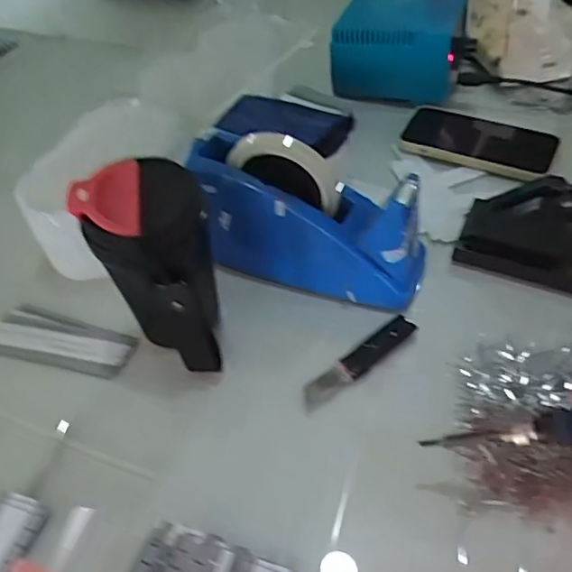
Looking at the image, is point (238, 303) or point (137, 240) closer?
point (137, 240)

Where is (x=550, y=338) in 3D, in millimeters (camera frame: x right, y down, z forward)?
(206, 41, 446)

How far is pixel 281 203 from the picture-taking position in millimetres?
463

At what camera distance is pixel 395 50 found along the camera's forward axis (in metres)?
0.62

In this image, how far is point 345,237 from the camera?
463 millimetres

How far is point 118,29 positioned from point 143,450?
0.86 m

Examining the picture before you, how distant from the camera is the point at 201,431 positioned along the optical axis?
1.382ft

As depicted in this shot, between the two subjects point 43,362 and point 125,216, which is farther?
point 43,362

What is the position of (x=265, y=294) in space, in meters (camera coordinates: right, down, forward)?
(-0.018, 0.008, 0.512)

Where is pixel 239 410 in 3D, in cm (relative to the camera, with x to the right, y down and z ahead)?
(-3.5, 9.4, 43.3)

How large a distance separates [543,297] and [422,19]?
15.95 inches

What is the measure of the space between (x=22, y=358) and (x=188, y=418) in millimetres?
161

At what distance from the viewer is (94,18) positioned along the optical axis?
1.03 meters

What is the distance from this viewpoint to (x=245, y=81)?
673 mm

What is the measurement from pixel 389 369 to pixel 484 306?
10.2 centimetres

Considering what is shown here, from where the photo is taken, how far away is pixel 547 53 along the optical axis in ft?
2.21

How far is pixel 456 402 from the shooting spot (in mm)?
417

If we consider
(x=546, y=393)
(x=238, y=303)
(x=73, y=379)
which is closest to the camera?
(x=546, y=393)

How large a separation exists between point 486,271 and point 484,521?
21.9cm

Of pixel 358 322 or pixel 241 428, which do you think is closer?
pixel 241 428

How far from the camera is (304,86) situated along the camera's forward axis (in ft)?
2.25

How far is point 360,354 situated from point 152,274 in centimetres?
17.3

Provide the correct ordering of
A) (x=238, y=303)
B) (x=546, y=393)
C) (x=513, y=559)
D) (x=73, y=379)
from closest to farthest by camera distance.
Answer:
(x=513, y=559) < (x=546, y=393) < (x=73, y=379) < (x=238, y=303)
